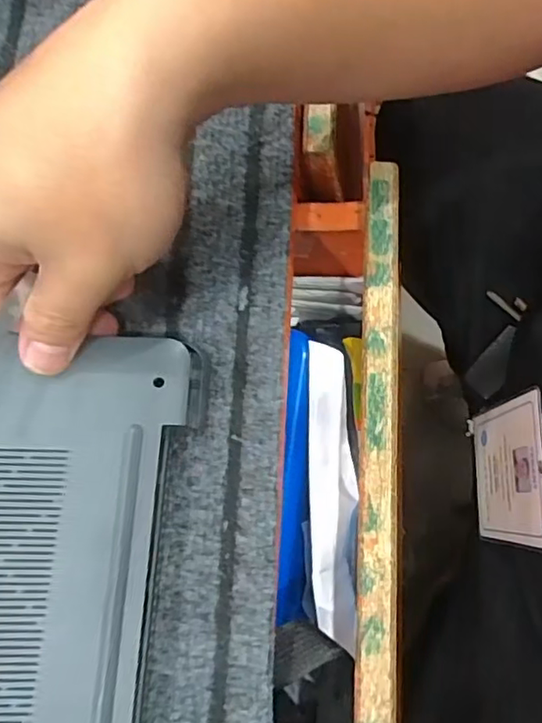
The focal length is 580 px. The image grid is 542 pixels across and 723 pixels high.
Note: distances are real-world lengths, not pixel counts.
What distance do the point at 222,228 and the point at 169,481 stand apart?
0.423ft

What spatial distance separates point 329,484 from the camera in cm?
33.2

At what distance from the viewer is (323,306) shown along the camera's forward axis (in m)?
0.382

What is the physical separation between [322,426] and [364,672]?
0.130 metres

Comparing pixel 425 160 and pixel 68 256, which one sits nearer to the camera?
pixel 68 256

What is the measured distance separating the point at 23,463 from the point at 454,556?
76.7 cm

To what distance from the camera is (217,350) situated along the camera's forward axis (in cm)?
29.7

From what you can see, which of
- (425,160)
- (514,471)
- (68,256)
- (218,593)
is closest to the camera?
(68,256)

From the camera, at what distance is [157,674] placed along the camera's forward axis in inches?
10.55

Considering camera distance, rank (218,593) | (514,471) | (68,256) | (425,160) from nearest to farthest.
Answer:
(68,256) < (218,593) < (514,471) < (425,160)

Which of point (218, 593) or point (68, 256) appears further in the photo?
point (218, 593)

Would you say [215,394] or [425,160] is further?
[425,160]

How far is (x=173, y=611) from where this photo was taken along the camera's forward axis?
10.74 inches

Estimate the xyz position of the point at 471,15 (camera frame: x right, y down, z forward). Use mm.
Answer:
(84, -142, 227)

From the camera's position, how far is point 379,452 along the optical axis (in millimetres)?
271

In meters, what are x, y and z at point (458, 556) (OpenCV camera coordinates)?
(0.299, 0.308, 0.870)

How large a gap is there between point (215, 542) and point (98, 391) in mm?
85

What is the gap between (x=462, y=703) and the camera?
41.7 cm

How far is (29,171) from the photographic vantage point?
0.208 metres

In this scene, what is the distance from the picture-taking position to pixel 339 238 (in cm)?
33.5

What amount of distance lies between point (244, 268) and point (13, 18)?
0.690ft

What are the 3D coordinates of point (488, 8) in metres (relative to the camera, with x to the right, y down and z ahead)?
(0.091, -0.146, 0.226)

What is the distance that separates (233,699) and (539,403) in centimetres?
22.3
